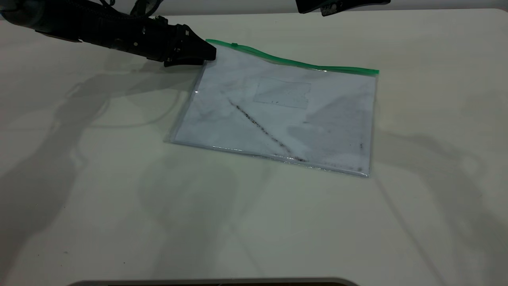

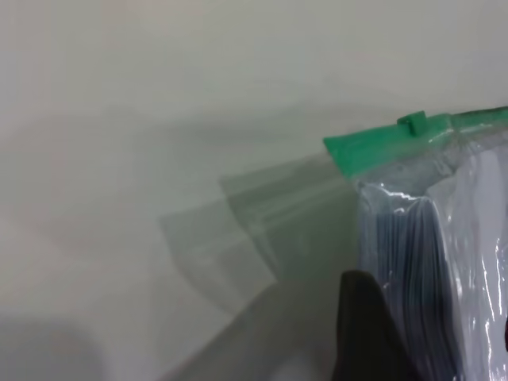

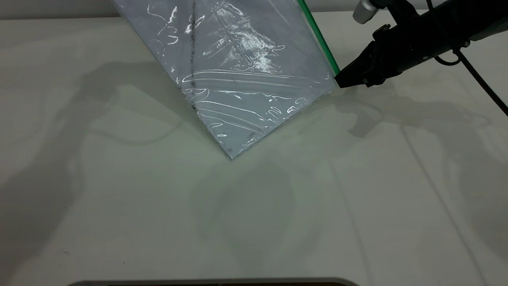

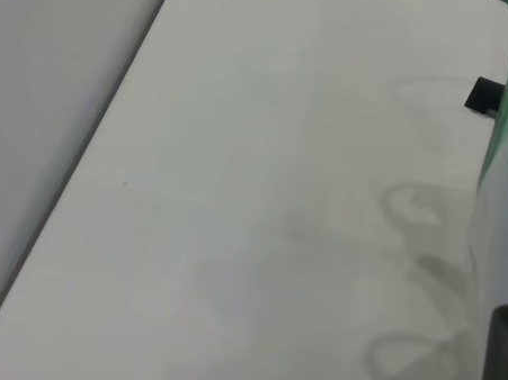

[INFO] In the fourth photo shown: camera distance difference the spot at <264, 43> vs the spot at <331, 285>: 16.3 centimetres.
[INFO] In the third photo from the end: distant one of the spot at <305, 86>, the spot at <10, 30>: The spot at <305, 86>.
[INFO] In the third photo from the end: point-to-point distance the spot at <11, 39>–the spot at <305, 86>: 11.5 centimetres.
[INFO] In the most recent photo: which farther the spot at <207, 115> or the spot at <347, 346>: The spot at <207, 115>.
